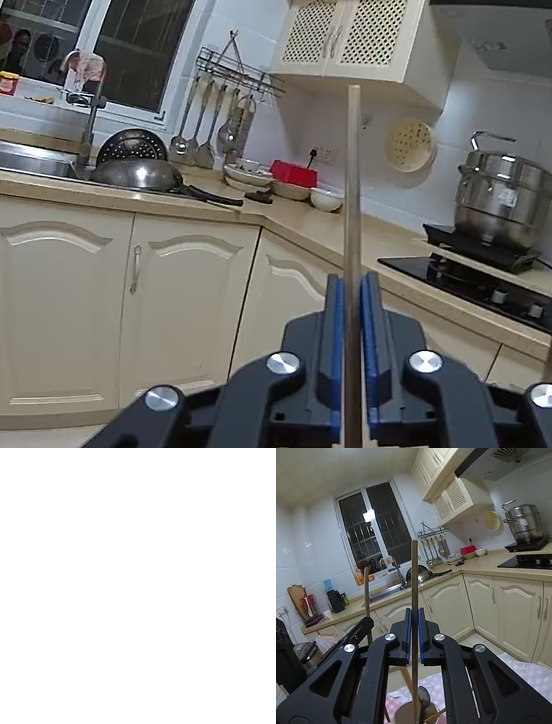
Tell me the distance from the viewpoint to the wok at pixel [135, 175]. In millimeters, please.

From where the picture was taken, the wok at pixel [135, 175] is about 1109 mm away.

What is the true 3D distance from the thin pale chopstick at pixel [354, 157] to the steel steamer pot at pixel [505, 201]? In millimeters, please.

The segment joining the thin pale chopstick at pixel [354, 157] and the steel steamer pot at pixel [505, 201] has a length of 902 mm.

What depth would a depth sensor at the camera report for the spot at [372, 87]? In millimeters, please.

In this image, the depth of the spot at [372, 87] is roughly 1364 mm.

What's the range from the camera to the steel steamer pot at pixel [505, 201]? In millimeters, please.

Seen from the camera, the steel steamer pot at pixel [505, 201] lies at a depth of 862 mm.

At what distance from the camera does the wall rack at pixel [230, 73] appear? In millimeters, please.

The camera is separated from the wall rack at pixel [230, 73] by 1602 mm.

